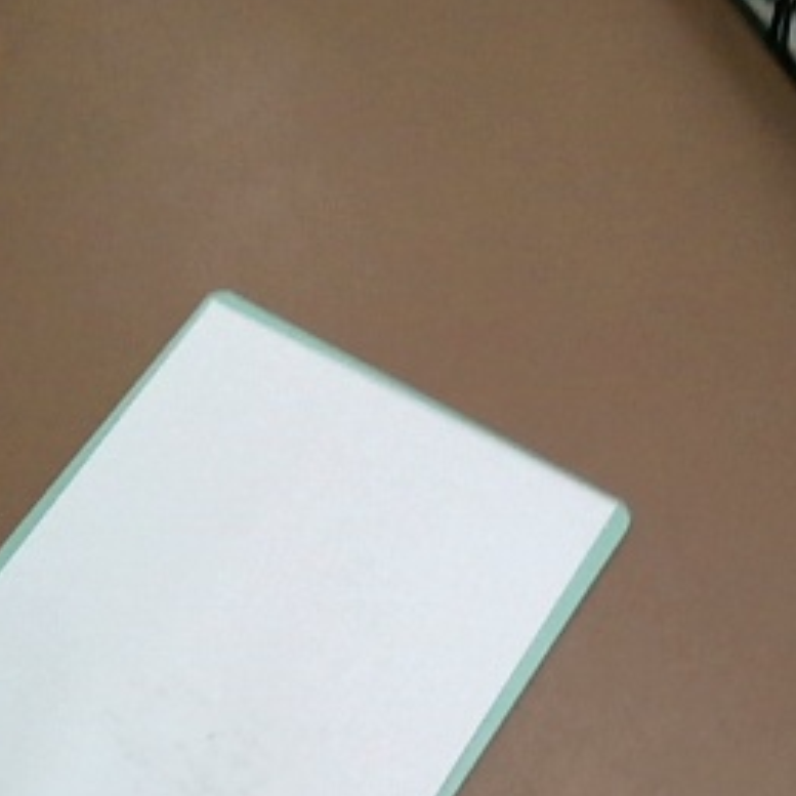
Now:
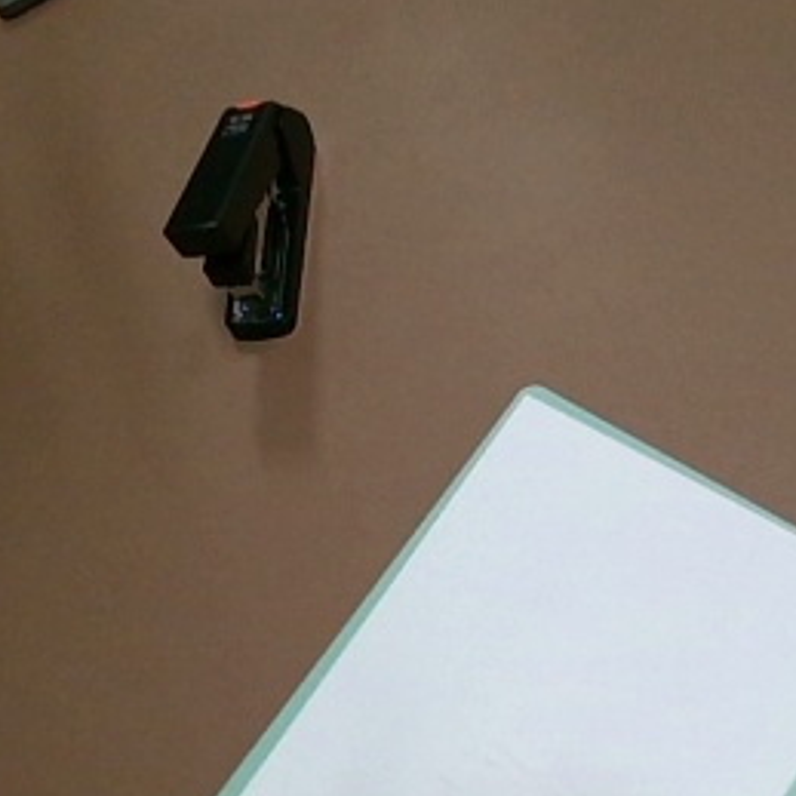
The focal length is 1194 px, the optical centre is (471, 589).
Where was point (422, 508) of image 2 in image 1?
[93, 420]
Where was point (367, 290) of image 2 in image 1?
[38, 188]
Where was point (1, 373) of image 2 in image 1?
out of view
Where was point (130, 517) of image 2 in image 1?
out of view
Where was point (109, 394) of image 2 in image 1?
out of view
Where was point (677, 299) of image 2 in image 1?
[379, 207]
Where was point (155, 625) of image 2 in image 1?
out of view
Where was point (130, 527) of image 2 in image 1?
out of view
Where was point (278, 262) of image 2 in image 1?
out of view
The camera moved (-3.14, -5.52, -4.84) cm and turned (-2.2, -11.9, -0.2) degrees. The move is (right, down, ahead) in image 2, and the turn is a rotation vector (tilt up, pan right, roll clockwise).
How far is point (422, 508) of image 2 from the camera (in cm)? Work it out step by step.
Match in image 1: (93, 420)
Lens distortion: small
With the camera's turn undone = (93, 420) rotated by (2.2, 11.9, 0.2) degrees = (352, 380)
Shift in y = 380 − 508 = -128 px
Pixels from centre = 380 − 589 = -209 px
Depth = (focal length × move down − pixels from centre × move ahead) / shift = (1194 × (-5.52) − (-209) × (-4.84)) / (-128) = (-6590.88 − 1011.56) / (-128) = -7602.44 / (-128) = 59.4 cm
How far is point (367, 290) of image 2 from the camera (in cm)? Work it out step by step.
Match in image 1: (38, 188)
Lens distortion: small
With the camera's turn undone = (38, 188) rotated by (2.2, 11.9, 0.2) degrees = (300, 157)
Shift in y = 157 − 290 = -133 px
Pixels from centre = 157 − 589 = -432 px
Depth = (focal length × move down − pixels from centre × move ahead) / shift = (1194 × (-5.52) − (-432) × (-4.84)) / (-133) = (-6590.88 − 2090.88) / (-133) = -8681.76 / (-133) = 65.3 cm
